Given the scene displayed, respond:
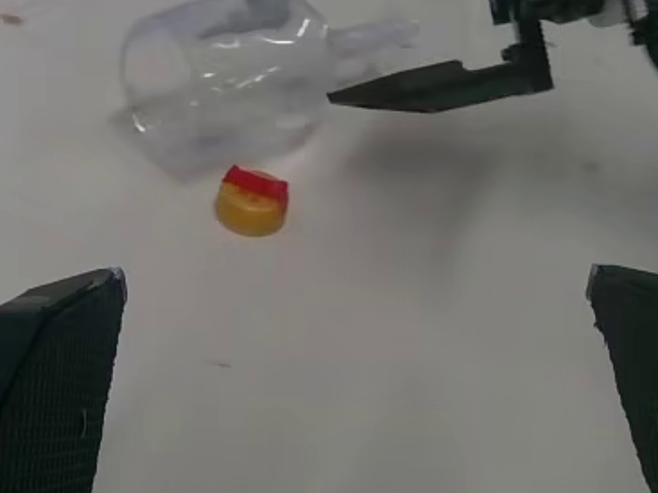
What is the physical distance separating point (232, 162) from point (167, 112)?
41mm

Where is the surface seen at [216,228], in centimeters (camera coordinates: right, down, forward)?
(-4.5, -0.7, 28.1)

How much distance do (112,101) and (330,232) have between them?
122mm

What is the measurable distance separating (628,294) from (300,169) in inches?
9.34

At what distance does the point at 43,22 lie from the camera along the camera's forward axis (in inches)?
14.45

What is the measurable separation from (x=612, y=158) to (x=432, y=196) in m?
0.128

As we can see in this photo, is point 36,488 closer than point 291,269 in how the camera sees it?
Yes

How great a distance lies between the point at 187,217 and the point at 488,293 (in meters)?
0.125

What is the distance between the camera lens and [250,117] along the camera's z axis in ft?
1.103

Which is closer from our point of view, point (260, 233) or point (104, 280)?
point (104, 280)

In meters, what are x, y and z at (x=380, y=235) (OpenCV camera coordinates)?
(0.022, -0.005, 0.301)

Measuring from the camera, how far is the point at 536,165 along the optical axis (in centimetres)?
37.0

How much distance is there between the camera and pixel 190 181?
11.74 inches

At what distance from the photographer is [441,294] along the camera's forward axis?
0.926 feet

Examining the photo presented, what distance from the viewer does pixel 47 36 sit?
35.6cm

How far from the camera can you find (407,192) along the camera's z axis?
0.327 metres

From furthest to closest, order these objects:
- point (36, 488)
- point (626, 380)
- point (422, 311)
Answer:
point (422, 311) > point (626, 380) > point (36, 488)

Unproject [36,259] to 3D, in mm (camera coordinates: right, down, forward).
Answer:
(-103, 4, 245)

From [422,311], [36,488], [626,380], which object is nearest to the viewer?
[36,488]

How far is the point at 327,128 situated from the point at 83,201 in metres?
0.128

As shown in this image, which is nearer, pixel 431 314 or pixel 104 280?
pixel 104 280

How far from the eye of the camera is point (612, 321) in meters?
0.099

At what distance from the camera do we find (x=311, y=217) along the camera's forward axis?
11.76 inches
